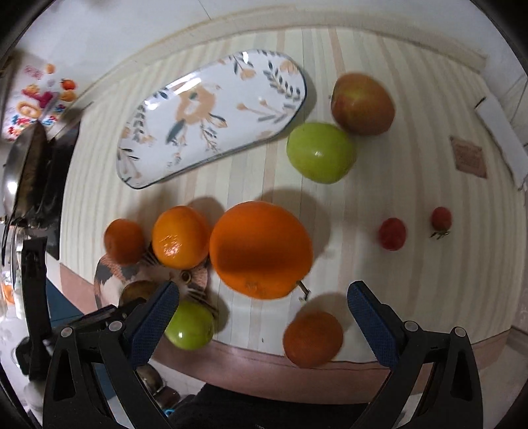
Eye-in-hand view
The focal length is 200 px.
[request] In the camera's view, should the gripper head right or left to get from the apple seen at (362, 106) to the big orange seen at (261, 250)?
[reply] left
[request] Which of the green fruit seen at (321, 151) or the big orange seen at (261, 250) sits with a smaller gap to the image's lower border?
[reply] the big orange
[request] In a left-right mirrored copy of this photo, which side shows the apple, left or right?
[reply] left
